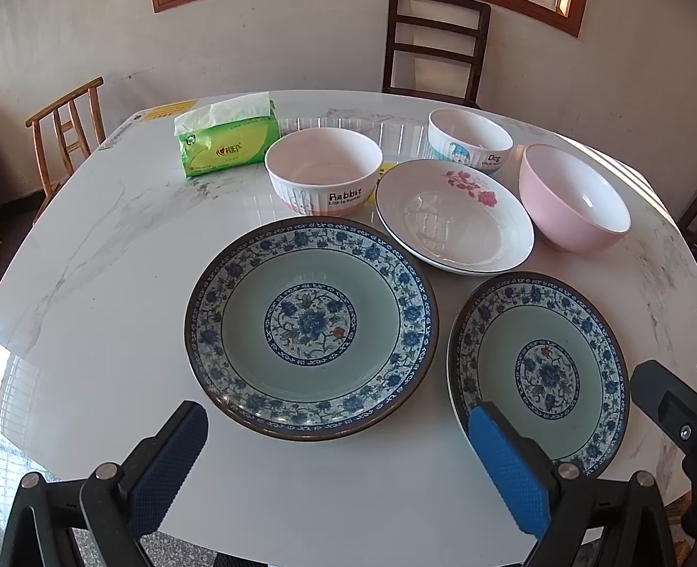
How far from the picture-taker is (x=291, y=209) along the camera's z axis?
1.089 feet

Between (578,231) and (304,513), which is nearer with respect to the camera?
(304,513)

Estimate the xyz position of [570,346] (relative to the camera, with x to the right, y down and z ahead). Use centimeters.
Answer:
(21.0, 5.4, 24.2)

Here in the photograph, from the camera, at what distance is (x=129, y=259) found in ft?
0.961

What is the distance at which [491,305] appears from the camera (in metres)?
0.254

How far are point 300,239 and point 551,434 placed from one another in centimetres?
27.9

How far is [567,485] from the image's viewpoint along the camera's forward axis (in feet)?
0.176

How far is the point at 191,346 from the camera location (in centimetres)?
21.6

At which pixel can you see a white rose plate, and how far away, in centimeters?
(454, 217), 33.6 centimeters

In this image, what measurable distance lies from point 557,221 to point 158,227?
43.3 cm

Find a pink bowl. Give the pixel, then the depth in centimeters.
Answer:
[574, 197], 32.6 centimeters

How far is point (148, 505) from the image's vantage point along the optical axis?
0.180 feet

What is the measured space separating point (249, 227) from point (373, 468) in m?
0.255

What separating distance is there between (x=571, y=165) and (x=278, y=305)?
394 mm

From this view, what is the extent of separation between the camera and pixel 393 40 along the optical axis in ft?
2.713

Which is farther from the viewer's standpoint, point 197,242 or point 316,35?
point 316,35

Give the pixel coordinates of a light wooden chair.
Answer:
(66, 132)

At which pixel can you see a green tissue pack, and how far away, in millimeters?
(227, 142), 345 millimeters

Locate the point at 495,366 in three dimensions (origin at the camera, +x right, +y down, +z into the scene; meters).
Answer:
(0.119, 0.064, 0.230)

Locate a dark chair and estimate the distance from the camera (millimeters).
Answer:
(434, 46), 861 millimeters

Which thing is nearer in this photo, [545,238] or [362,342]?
[362,342]

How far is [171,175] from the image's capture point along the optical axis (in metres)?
0.382
